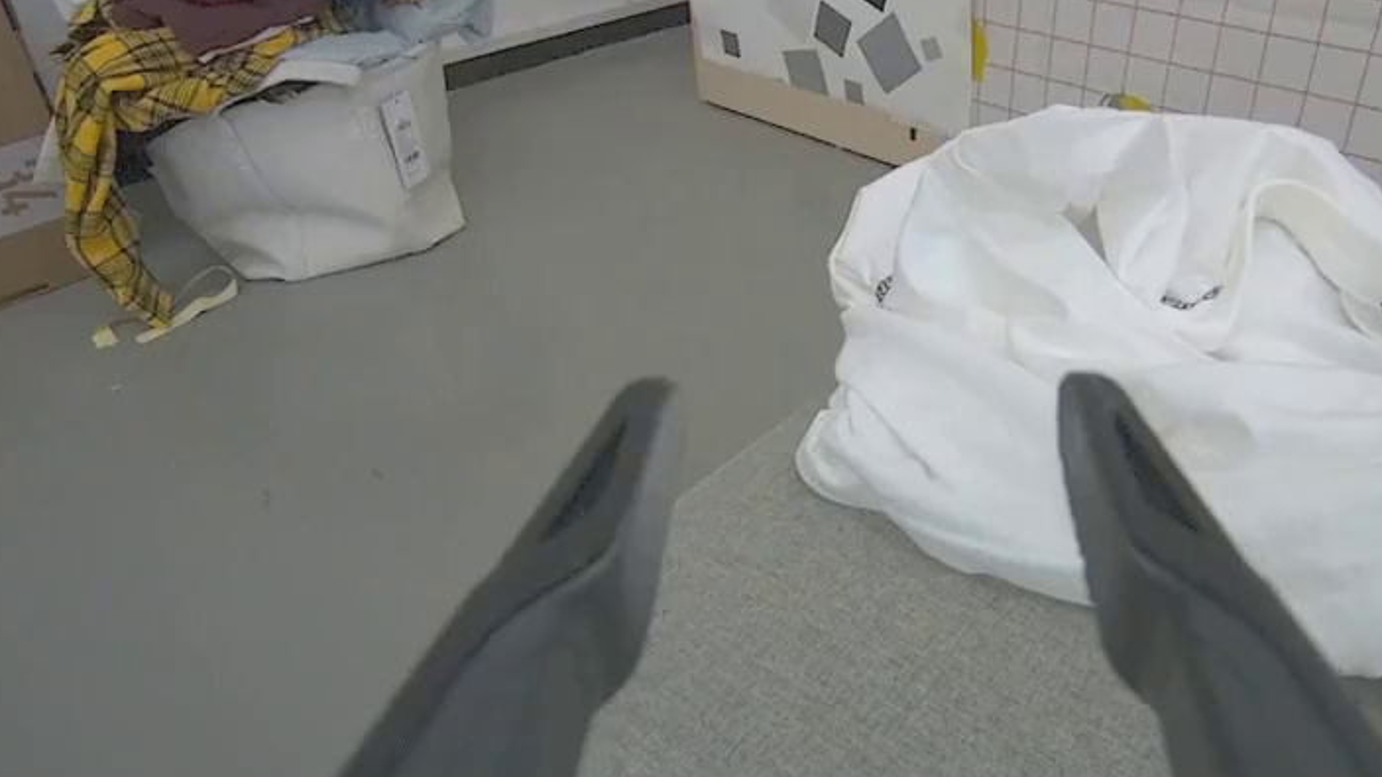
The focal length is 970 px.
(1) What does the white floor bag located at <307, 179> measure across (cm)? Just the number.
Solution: 22.1
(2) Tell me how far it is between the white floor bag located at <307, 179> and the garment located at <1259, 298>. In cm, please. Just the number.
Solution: 111.5
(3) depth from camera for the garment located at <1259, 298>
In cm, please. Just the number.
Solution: 34.6
